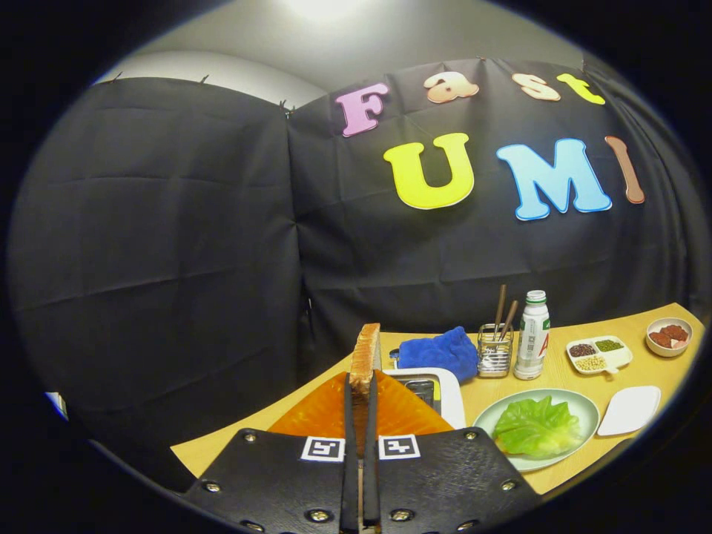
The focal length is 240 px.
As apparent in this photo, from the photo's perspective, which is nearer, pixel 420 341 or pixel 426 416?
pixel 426 416

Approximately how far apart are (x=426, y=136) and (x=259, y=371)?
125.0cm

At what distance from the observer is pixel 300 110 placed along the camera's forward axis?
1060 millimetres

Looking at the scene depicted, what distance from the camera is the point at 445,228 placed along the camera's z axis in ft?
2.547

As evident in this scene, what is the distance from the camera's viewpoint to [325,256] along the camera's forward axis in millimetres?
1038

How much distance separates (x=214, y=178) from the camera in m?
0.752

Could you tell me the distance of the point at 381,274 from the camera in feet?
2.994

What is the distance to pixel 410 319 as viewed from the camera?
0.864 m

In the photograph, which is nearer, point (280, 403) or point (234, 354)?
point (280, 403)

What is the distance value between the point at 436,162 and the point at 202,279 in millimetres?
943

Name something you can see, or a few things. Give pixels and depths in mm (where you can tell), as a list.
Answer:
- upright bread slice (366, 354): 142 mm
- orange toaster (327, 411)
- green plate (586, 409)

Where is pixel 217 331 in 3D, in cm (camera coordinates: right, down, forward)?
(-48.9, 25.3, 72.9)

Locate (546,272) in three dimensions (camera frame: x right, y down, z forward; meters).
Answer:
(0.601, 0.013, 0.594)

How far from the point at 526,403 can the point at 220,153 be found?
1.234 metres

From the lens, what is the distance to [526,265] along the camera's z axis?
0.631 m

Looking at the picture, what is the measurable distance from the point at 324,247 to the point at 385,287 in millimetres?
333

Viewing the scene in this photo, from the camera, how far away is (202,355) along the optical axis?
0.660 metres

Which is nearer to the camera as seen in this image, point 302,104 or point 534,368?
point 534,368
